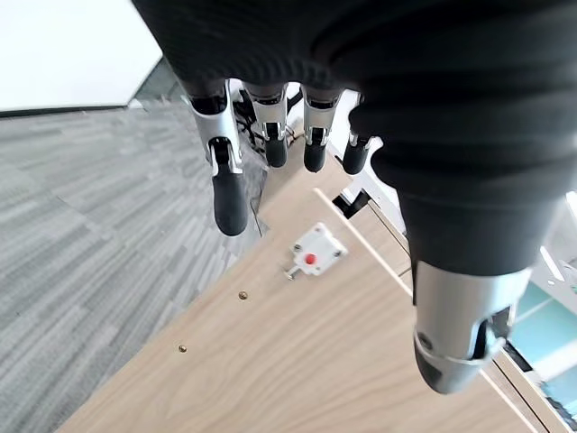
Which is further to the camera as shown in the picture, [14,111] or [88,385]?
[14,111]

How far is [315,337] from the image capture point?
0.240m

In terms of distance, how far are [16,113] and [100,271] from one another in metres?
0.761

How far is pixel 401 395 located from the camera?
0.235 m

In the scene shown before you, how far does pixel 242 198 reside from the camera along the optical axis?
0.131 meters

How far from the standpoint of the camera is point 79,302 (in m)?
0.827

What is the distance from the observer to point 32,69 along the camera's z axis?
1016 mm

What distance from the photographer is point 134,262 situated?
1.080m

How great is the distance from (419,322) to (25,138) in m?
1.487

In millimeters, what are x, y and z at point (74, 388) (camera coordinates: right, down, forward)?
(-535, 381, 682)

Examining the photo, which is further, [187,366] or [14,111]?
[14,111]

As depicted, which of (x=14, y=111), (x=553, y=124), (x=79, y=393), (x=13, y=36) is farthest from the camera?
(x=14, y=111)

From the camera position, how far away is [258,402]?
0.856ft

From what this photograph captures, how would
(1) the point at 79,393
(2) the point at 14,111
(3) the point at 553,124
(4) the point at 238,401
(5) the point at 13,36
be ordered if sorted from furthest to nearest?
(2) the point at 14,111
(5) the point at 13,36
(1) the point at 79,393
(4) the point at 238,401
(3) the point at 553,124

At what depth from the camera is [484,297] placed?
59 mm

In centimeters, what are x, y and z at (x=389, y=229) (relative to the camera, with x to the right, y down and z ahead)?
(24.9, -0.5, 75.2)

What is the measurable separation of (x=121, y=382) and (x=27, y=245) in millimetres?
808

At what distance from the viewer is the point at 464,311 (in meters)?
0.063

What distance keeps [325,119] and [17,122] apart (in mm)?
1460

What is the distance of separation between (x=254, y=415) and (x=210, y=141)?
255 millimetres

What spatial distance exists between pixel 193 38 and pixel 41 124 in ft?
5.127

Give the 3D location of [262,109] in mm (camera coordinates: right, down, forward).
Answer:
(-18, -67, 155)
